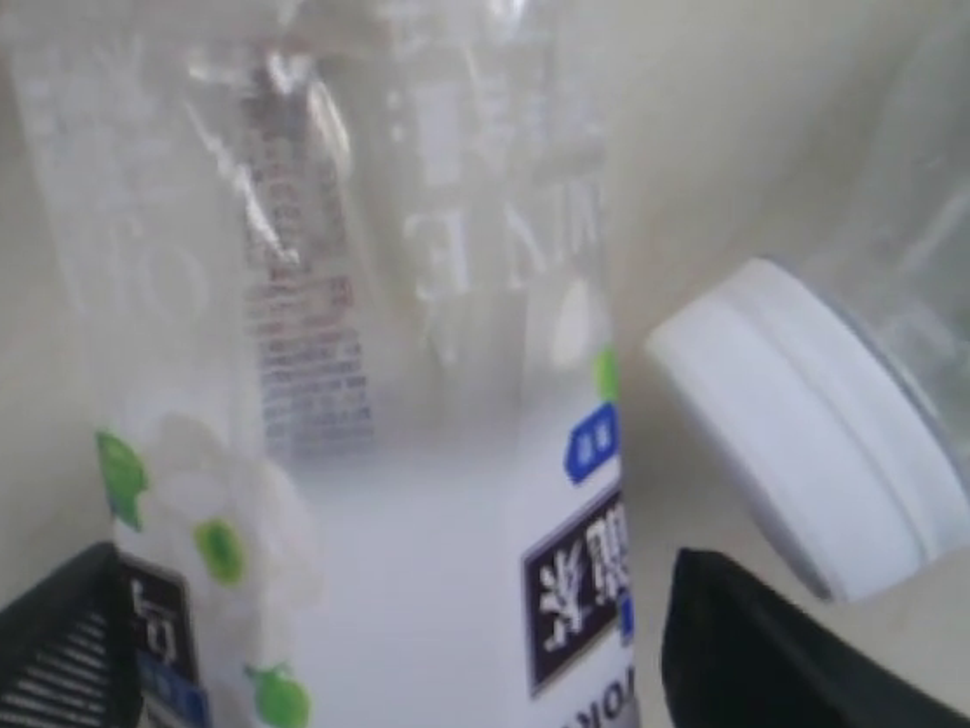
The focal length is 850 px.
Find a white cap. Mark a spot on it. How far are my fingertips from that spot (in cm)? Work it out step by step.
Where the fingertips would meet: pixel (421, 607), depth ≈ 12.0 cm
White cap: pixel (805, 453), depth ≈ 8.8 cm
Ahead = object depth − fingertip depth = 8.8 − 12.0 = -3.2 cm
Right of the fingertips ≈ 3.8 cm
Down from the fingertips ≈ -2.4 cm
Straight-line distance = √(ahead² + right² + down²) = √((-3.2)² + 3.8² + (-2.4)²) = 5.5 cm
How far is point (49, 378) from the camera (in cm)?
14.4
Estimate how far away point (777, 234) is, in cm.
13.3
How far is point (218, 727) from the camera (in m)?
0.091
